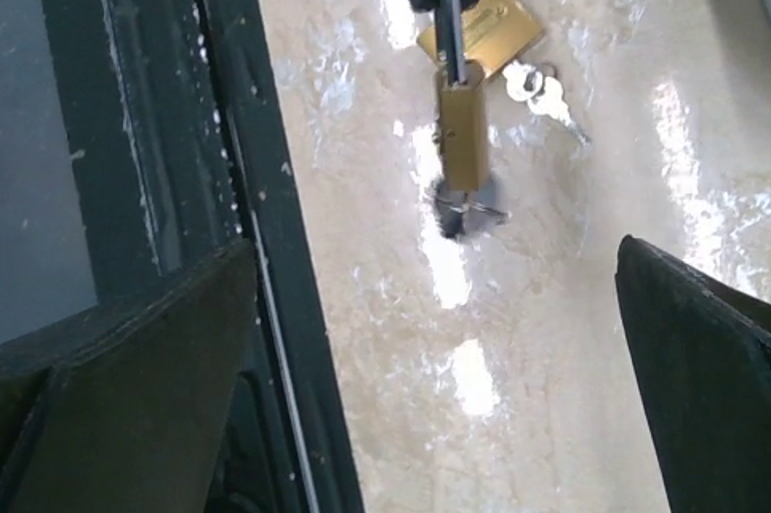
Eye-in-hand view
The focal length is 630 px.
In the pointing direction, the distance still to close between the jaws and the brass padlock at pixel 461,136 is 2 centimeters.
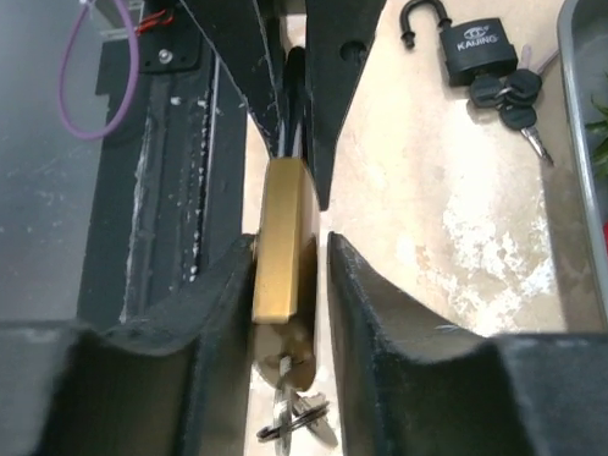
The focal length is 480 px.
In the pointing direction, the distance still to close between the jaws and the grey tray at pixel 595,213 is 10 centimeters.
